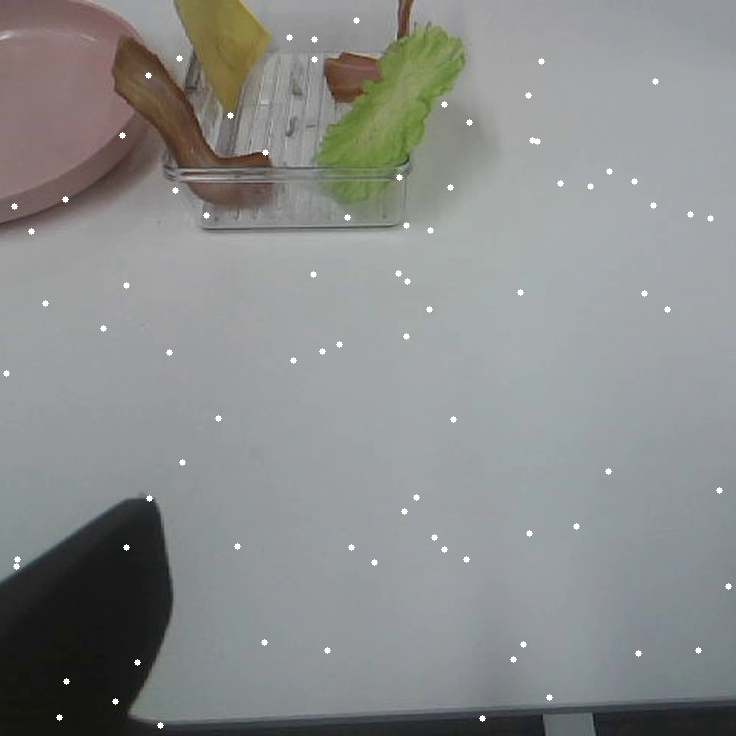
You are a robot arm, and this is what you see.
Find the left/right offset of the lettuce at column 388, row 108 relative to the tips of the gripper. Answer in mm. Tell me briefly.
Roughly 26 mm left for the lettuce at column 388, row 108.
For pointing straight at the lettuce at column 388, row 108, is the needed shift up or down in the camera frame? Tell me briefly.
In the picture, up.
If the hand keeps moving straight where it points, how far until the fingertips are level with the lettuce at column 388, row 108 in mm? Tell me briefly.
Approx. 358 mm.
